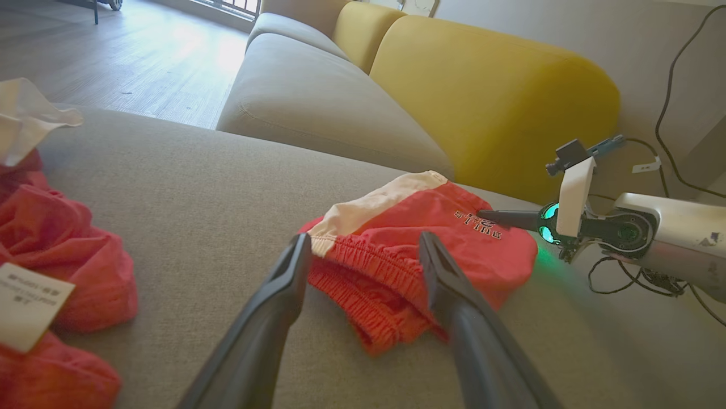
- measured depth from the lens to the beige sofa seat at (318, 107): 0.63 meters
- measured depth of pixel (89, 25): 1.52 meters
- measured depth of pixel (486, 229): 0.31 meters
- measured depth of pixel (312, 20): 2.28 meters
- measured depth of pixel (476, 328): 0.07 meters
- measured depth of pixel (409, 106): 1.03 meters
